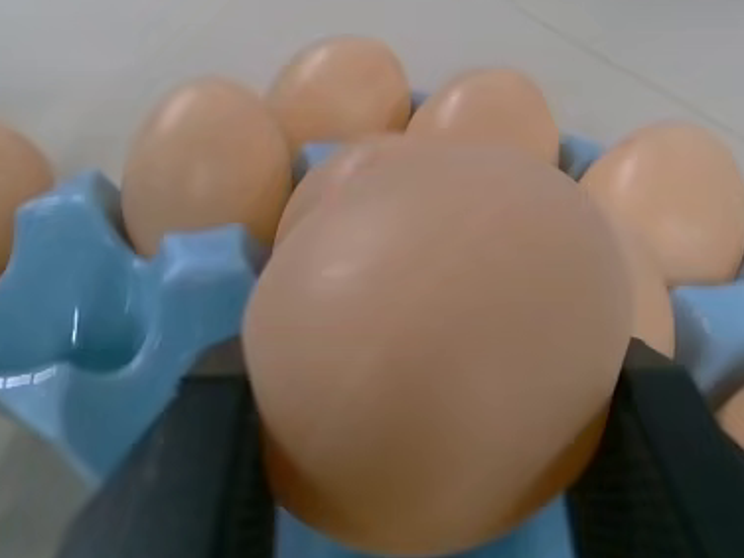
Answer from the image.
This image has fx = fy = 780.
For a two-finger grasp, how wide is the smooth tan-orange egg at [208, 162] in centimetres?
4.0
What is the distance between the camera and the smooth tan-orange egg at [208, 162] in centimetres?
18.1
